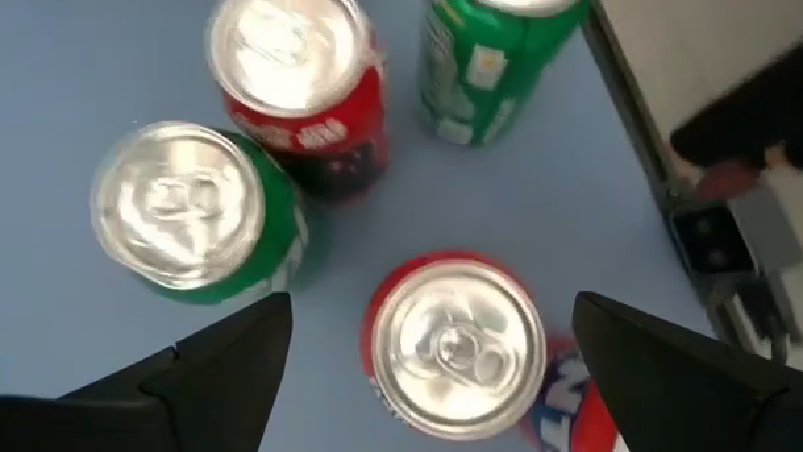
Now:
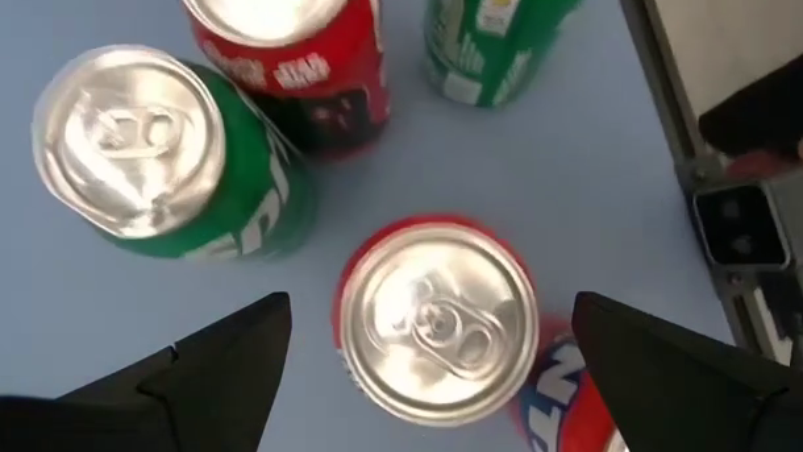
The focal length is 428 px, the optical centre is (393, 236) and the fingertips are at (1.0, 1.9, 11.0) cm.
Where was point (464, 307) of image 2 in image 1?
[479, 333]
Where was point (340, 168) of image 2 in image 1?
[349, 208]
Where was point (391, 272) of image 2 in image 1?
[413, 305]
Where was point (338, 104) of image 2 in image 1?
[351, 157]
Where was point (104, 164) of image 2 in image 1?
[156, 226]
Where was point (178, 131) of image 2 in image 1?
[221, 194]
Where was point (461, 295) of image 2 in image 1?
[476, 323]
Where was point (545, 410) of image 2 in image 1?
[556, 420]
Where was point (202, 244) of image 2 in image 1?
[240, 290]
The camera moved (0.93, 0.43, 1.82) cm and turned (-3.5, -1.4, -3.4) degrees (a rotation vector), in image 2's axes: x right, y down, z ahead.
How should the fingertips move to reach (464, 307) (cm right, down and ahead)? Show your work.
Same point in image 1: (479, 333)
Lens distortion: small
With the camera's turn undone = (479, 333) rotated by (3.5, 1.4, 3.4) degrees = (484, 311)
Parallax in x = 484 - 464 = 20 px
Pixels from centre = 484 - 393 = 91 px
Depth = (focal length * move right - pixels from centre * move ahead) / parallax = (428 * 0.93 - 91 * 1.82) / 20 = (398.04 - 165.62) / 20 = 232.42 / 20 = 11.6 cm
Right of the camera = (x - centre x) * depth / focal length = (464 - 393) * 11.6 / 428 = 1.9 cm
Down from the camera = (y - centre y) * depth / focal length = (307 - 236) * 11.6 / 428 = 1.9 cm
From the fingertips = (right, down, depth) - fingertips = (1.9, 1.9, 11.6) - (1.0, 1.9, 11.0) = (0.9, 0.0, 0.6) cm
Between the fingers? maybe
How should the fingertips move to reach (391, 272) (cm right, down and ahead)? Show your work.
Same point in image 1: (413, 305)
Lens distortion: small
With the camera's turn undone = (413, 305) rotated by (3.5, 1.4, 3.4) degrees = (420, 280)
Parallax in x = 420 - 391 = 29 px
Pixels from centre = 420 - 393 = 27 px
Depth = (focal length * move right - pixels from centre * move ahead) / parallax = (428 * 0.93 - 27 * 1.82) / 29 = (398.04 - 49.14) / 29 = 348.9 / 29 = 12.0 cm
Right of the camera = (x - centre x) * depth / focal length = (391 - 393) * 12.0 / 428 = -0.1 cm
Down from the camera = (y - centre y) * depth / focal length = (272 - 236) * 12.0 / 428 = 1.0 cm
From the fingertips = (right, down, depth) - fingertips = (-0.1, 1.0, 12.0) - (1.0, 1.9, 11.0) = (-1.1, -0.9, 1.0) cm
Between the fingers? maybe
